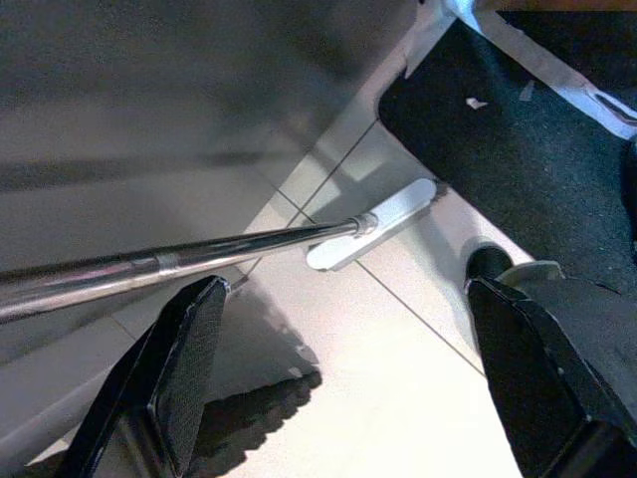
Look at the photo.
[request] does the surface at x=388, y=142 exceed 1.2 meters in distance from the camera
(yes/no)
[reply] no
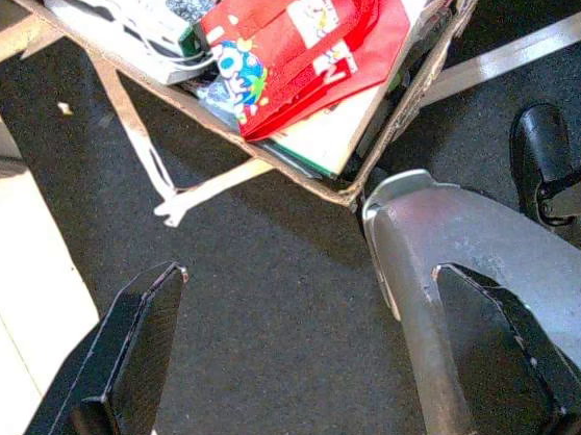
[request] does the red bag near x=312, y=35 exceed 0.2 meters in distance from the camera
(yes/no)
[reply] yes
